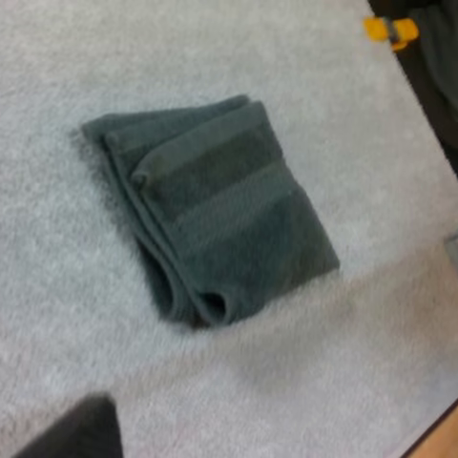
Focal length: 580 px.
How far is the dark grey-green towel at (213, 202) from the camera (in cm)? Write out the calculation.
Real size ≈ 13.8 cm
Edges: (174, 110), (259, 309)
Size in the image = sqrt((259 - 174)^2 + (309 - 110)^2) = 216 px
Distance = focal length * real size / size in the image = 580 * 13.8 / 216 = 37.1 cm
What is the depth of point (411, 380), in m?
0.443
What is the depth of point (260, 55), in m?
0.454
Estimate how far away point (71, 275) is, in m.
0.298
